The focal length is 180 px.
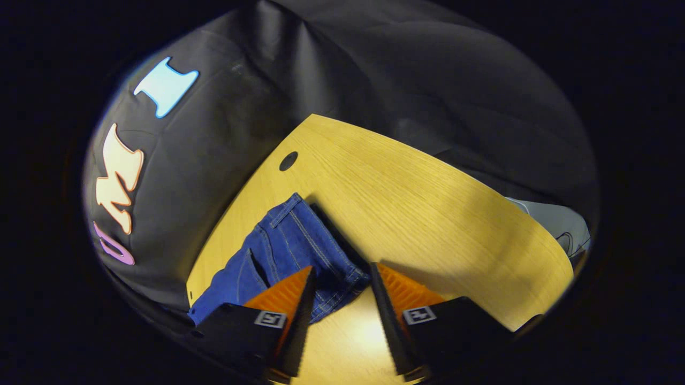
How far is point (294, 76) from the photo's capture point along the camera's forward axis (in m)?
0.35

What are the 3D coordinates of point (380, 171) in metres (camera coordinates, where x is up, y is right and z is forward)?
(0.031, 0.041, 0.181)

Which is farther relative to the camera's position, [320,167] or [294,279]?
[320,167]

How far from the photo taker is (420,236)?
12.6 centimetres

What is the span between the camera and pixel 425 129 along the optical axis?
547mm

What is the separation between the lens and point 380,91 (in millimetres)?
482

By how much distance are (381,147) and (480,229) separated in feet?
0.50

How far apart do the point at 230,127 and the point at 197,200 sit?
0.25 metres

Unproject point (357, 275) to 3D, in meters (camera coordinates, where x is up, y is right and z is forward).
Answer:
(-0.073, 0.012, 0.127)

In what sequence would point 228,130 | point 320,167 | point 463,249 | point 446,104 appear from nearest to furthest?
point 463,249, point 320,167, point 228,130, point 446,104

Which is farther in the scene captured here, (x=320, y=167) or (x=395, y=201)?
(x=320, y=167)

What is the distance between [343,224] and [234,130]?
1.281ft

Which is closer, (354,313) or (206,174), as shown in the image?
(354,313)

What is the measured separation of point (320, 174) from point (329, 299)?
0.598 ft

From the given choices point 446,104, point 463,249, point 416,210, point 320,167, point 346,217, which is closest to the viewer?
point 463,249

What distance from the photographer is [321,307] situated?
0.12 metres

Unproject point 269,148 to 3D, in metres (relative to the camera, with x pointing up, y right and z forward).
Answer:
(0.152, -0.204, 0.426)

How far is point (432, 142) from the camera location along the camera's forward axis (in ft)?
1.90

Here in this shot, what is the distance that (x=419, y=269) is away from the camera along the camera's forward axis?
11.2 centimetres

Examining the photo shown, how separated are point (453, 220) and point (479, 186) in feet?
0.14

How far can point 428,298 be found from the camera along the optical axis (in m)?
0.07

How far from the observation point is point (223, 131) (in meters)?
0.32

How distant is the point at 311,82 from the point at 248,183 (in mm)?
372
